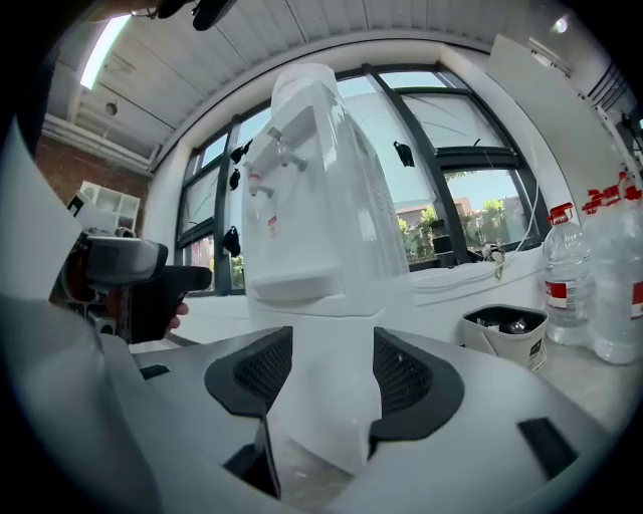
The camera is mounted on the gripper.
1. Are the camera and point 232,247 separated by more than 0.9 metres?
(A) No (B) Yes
(B)
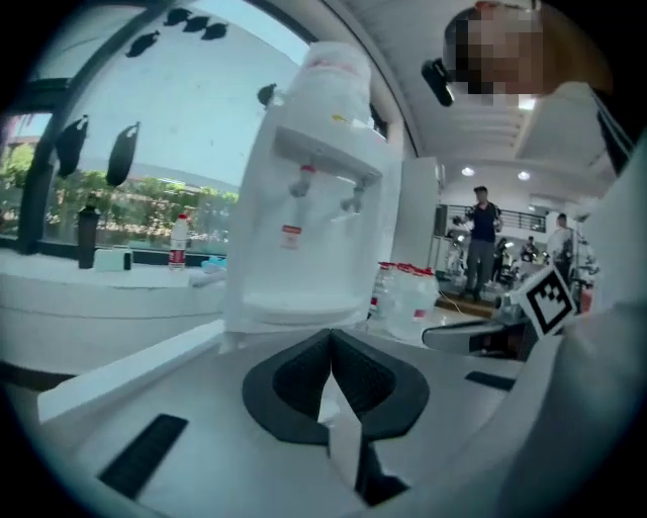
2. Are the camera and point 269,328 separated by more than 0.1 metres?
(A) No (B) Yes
(B)
